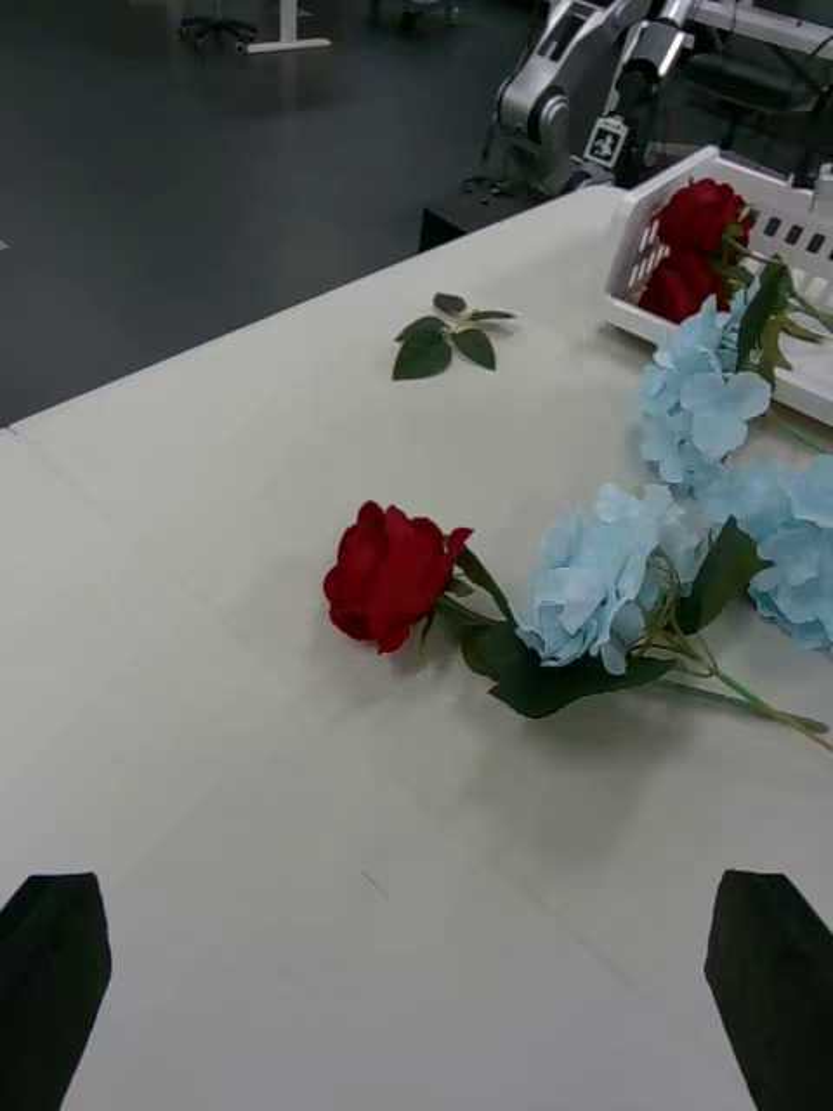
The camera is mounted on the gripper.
If the bloom near (589,580) and the leaf sprig near (426,344) were packed into a tray keeping their left-to-right order from the photo, which end would the leaf sprig near (426,344) go in, right or left?
Answer:
Left
To line the leaf sprig near (426,344) up vertically with the bloom near (589,580) in the picture, must the leaf sprig near (426,344) slide to the left?
Answer:
No
